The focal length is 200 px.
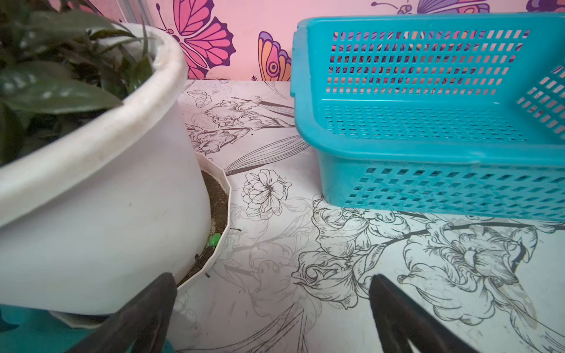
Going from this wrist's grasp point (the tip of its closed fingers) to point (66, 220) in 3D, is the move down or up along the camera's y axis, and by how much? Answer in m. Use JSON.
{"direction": "up", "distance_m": 0.034}

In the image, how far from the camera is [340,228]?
188mm

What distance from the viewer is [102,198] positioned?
7.9cm

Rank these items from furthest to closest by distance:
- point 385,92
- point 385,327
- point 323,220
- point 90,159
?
1. point 385,92
2. point 323,220
3. point 385,327
4. point 90,159

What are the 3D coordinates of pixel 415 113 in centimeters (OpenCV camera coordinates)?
(21.6, -8.5, 29.9)

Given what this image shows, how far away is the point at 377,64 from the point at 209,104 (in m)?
0.273

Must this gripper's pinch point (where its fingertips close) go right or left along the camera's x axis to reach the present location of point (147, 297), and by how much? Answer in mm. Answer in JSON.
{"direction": "left", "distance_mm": 49}

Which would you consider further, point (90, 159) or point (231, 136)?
point (231, 136)

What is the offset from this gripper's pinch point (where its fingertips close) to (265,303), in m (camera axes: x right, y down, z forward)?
(-0.006, 0.043, 0.056)

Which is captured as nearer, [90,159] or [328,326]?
[90,159]

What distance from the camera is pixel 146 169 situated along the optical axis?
0.093 meters

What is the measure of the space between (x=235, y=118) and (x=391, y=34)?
9.64 inches

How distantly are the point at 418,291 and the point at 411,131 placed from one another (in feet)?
0.663

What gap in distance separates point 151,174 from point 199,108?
27.0cm

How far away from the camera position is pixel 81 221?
78mm

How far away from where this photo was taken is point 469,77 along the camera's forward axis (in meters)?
0.288

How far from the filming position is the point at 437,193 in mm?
156

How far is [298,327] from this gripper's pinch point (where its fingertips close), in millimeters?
72

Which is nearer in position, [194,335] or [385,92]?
[194,335]

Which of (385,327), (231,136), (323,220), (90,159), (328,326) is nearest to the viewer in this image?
(90,159)

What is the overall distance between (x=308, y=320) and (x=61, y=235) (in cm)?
14.8

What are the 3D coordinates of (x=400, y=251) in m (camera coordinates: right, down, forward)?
(0.111, 0.064, 0.172)

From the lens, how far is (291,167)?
240 mm

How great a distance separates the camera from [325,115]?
0.307 metres

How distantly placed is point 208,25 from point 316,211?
1.289ft

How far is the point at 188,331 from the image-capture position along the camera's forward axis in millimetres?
142

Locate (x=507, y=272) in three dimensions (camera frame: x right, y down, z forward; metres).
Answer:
(0.189, 0.075, 0.159)
